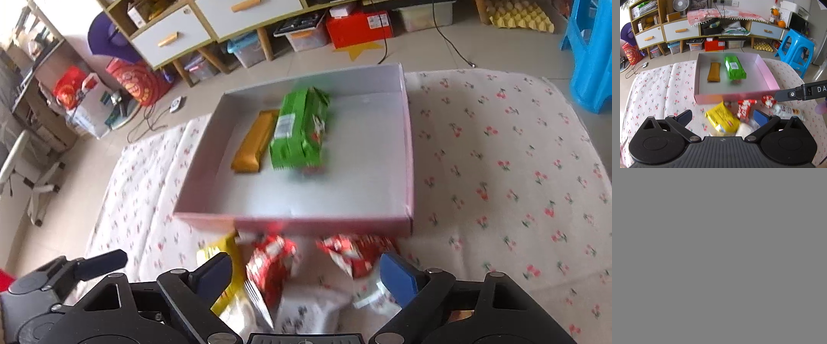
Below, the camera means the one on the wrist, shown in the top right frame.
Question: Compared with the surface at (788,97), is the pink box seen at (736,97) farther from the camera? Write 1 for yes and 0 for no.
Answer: 1

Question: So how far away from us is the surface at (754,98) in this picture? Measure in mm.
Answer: 268 millimeters.

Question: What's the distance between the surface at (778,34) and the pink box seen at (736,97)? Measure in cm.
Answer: 120.8 centimeters.

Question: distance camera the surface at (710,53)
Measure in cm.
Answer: 34.8 centimeters.

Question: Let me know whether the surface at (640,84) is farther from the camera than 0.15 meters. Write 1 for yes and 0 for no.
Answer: 1

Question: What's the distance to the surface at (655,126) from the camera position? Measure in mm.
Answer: 63 millimeters.

